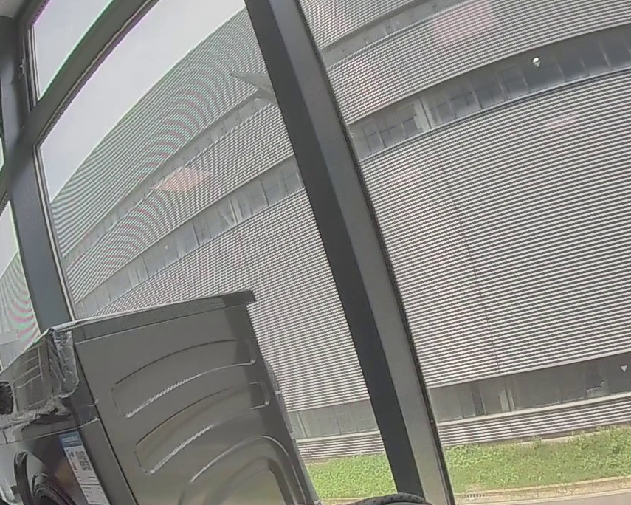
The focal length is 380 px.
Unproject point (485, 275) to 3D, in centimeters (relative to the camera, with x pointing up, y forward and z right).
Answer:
(-3.5, 78.2, 36.1)

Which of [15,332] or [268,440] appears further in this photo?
[15,332]

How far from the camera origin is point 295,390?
0.996 m

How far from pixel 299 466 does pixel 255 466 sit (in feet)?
0.396

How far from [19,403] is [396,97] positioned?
928mm

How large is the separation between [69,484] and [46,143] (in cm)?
189.5

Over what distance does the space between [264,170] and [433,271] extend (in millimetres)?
514

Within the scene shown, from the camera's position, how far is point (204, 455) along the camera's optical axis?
512mm

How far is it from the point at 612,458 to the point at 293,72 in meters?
1.090

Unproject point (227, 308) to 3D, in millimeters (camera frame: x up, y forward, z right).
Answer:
(-97, 687, -159)

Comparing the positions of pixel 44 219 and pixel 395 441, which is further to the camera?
pixel 44 219

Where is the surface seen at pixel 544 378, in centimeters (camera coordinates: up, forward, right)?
(-24.5, 71.0, 49.4)

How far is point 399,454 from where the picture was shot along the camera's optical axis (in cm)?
71.7

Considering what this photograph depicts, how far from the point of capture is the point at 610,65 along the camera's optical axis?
652mm

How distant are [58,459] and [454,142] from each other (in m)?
0.921

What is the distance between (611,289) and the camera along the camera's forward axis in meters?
0.649

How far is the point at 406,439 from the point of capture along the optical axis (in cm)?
71.1

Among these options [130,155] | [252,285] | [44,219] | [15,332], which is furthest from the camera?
[15,332]

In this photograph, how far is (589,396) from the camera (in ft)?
2.159

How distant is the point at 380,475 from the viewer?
864 millimetres

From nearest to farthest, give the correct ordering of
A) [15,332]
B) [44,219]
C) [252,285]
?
1. [252,285]
2. [44,219]
3. [15,332]

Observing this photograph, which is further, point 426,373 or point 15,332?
point 15,332

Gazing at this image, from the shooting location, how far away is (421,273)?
0.855 meters
